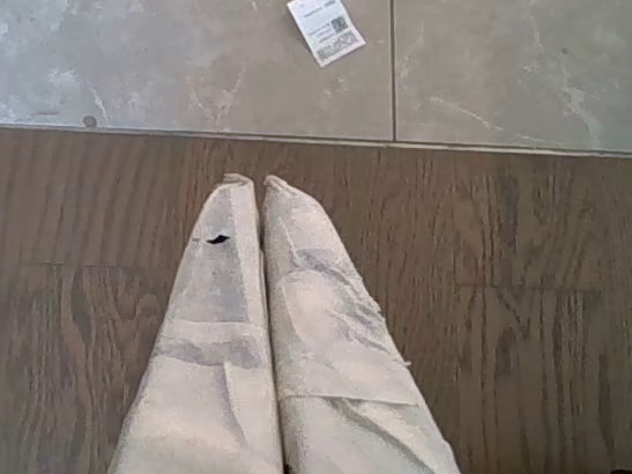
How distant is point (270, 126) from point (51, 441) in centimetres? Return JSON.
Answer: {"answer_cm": 35.5}
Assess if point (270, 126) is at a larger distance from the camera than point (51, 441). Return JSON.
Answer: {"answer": true}
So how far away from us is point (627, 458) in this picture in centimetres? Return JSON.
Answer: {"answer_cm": 69.7}
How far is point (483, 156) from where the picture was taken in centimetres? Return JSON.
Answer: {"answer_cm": 75.4}
